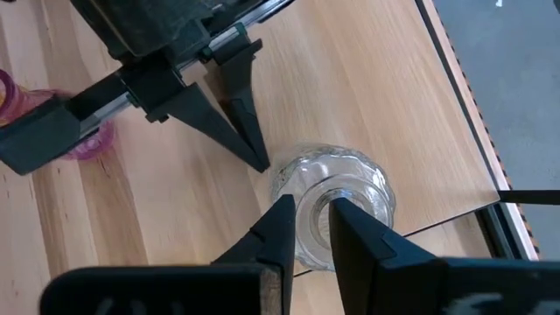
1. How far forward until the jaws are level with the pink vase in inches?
roughly 3.4 in
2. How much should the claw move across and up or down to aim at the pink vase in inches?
7.2 in left; 1.0 in up
